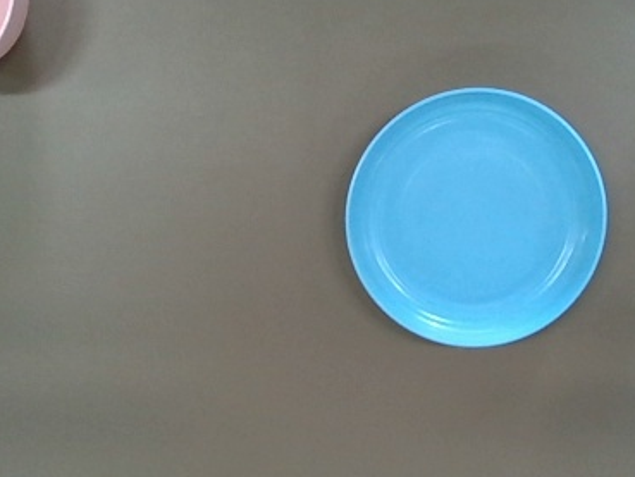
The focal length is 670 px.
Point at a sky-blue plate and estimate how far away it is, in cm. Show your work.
Pixel: (477, 217)
Endpoints: (345, 217), (608, 217)
Span in pixels = 608 − 345 = 263 px
Actual span ≈ 20.3 cm
Distance = focal length × actual span ÷ span in pixels = 670 × 20.3 ÷ 263 = 51.7 cm
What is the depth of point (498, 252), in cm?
53.3
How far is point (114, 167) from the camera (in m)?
0.543
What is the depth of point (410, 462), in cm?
56.7
